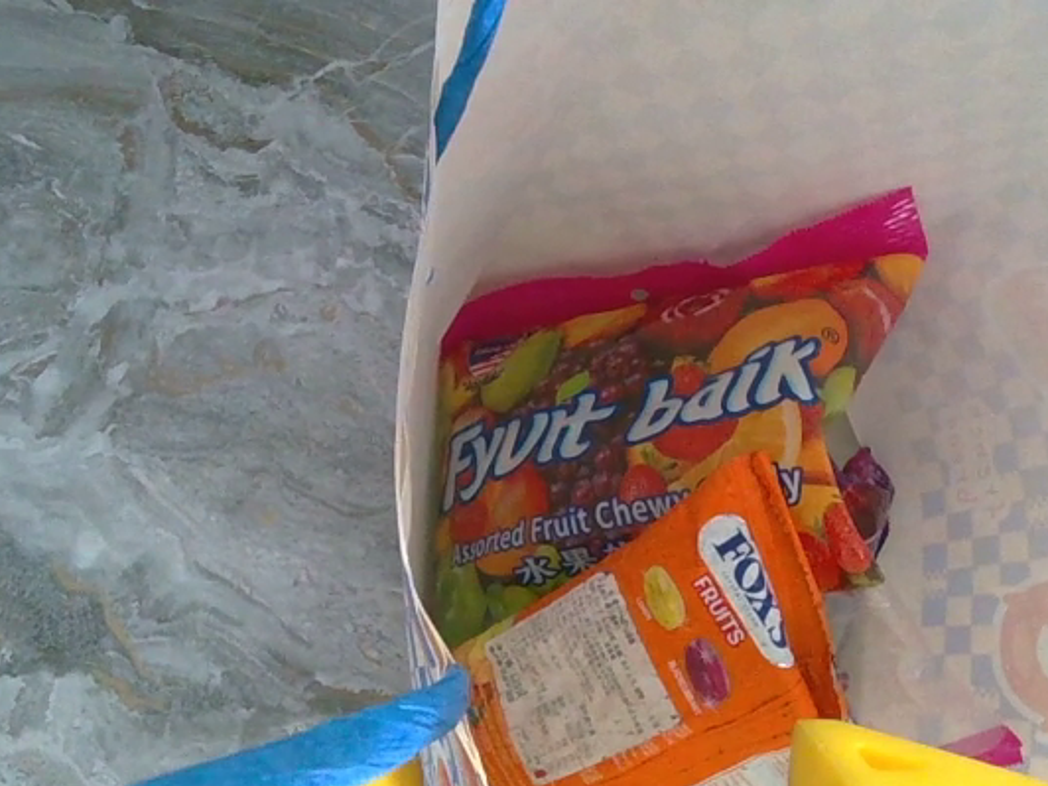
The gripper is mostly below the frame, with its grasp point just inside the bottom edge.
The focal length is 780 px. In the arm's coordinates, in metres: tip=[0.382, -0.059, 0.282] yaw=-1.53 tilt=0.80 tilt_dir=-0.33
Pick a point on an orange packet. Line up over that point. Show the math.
Orange packet: pixel (641, 698)
Where the gripper would land: (391, 717)
Offset right in the image ≈ 0.058 m
Offset up in the image ≈ 0.008 m
Image right, in the arm's axes = (cos(yaw), sin(yaw)) = (cos(-1.53), sin(-1.53)) = (0.041, -0.999)
Image up, in the arm's axes = (-sin(yaw), cos(yaw)) = (0.999, 0.041)
Move = offset right · image right + offset up · image up = 0.058 · (0.041, -0.999) + 0.008 · (0.999, 0.041) = (0.010, -0.058) m
Goal = tip + move = (0.382, -0.059) + (0.010, -0.058) = (0.392, -0.117) m
Length of the move = √(0.010² + (-0.058)²) = 0.059 m
Lined up before the move (within 0.02 m)? 0.059 ≥ 0.02, so no
